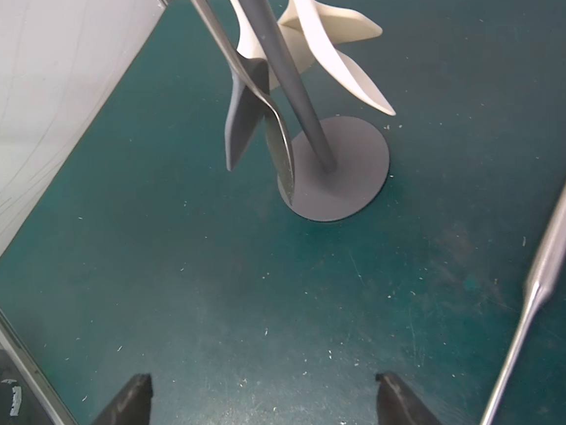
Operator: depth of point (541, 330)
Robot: 291 mm
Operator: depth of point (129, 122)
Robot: 645 mm
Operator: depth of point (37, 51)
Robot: 594 mm
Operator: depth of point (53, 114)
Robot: 645 mm
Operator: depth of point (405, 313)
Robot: 330 mm
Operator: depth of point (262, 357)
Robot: 359 mm
